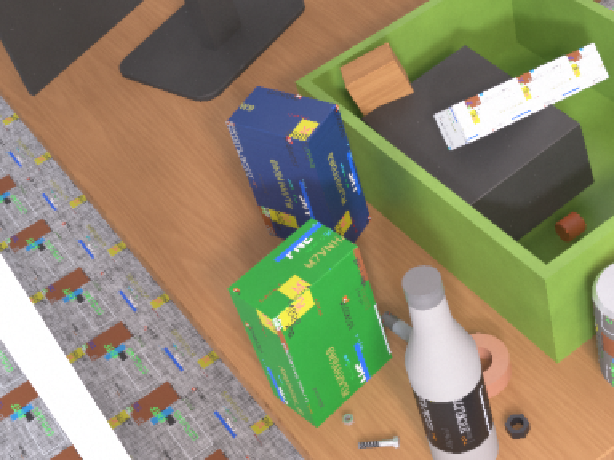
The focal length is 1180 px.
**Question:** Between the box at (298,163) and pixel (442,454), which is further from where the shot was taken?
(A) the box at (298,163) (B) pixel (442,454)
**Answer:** (A)

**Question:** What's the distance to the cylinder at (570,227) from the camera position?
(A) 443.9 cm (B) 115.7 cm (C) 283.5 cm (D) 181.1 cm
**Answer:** (B)

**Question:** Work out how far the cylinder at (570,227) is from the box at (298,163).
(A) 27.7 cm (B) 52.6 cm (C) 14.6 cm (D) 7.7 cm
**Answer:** (A)

